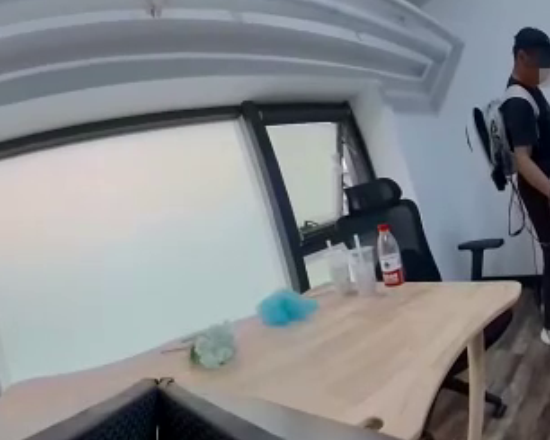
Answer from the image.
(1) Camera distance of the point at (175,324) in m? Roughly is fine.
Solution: 1.2m.
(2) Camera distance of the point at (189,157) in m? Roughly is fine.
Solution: 1.4m.
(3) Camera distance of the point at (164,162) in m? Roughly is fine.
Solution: 1.3m.
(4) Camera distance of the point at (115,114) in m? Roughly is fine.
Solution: 1.1m.
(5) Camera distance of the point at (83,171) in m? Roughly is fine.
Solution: 1.0m.
